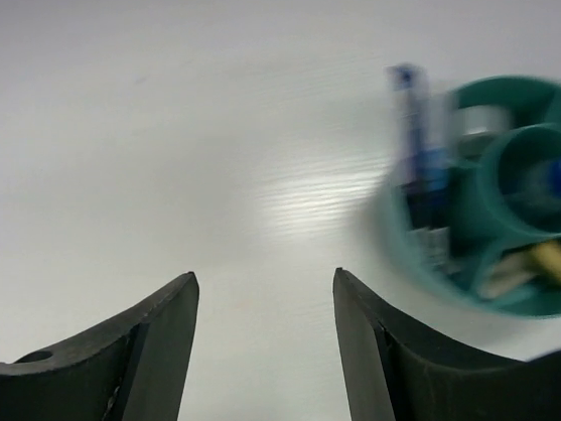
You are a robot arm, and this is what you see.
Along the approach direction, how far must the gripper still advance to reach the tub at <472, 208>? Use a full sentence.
To be level with the tub at <472, 208>, the gripper must still advance 78 millimeters.
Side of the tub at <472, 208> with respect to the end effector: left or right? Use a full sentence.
From the hand's current position, the tub at <472, 208> is to the right.
